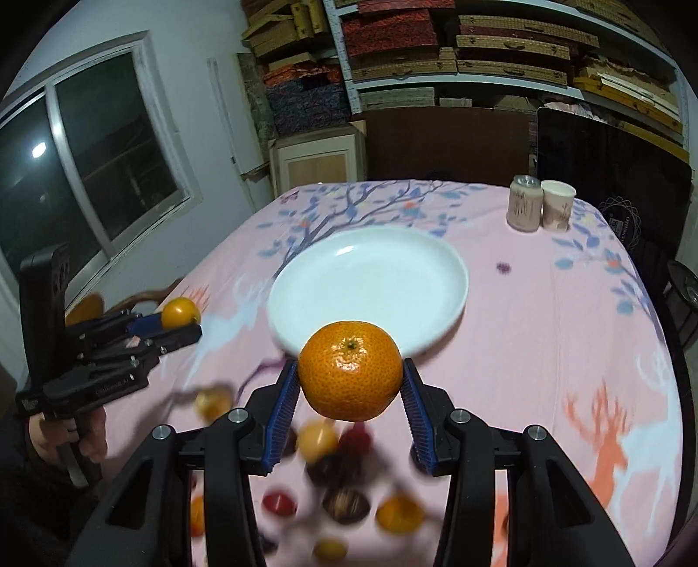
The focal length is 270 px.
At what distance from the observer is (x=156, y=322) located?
0.196m

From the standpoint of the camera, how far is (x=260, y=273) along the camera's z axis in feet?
1.502

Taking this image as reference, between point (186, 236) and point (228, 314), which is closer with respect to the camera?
point (228, 314)

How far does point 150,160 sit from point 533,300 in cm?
165.8

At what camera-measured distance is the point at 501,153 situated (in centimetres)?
99.0

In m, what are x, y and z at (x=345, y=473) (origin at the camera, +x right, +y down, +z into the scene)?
(-0.004, 0.143, 0.184)

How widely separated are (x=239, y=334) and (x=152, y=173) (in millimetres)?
1336

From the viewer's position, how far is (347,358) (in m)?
0.106

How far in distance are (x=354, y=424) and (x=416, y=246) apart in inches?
10.86

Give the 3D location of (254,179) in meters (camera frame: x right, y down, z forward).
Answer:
(-0.620, -0.760, 1.527)

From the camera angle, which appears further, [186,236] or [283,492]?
[186,236]

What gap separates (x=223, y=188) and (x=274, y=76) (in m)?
0.816

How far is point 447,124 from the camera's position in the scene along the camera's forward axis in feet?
3.367

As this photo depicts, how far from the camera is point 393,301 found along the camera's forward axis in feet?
1.119

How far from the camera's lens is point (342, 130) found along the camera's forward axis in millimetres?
1235

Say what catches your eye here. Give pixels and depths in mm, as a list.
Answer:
- paper cup (557, 206): 350 mm
- can (524, 203): 373 mm
- bright orange mandarin (350, 375): 102 mm
- plate (371, 284): 374 mm

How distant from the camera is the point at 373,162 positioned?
1307 millimetres

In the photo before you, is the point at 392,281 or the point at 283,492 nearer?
the point at 283,492
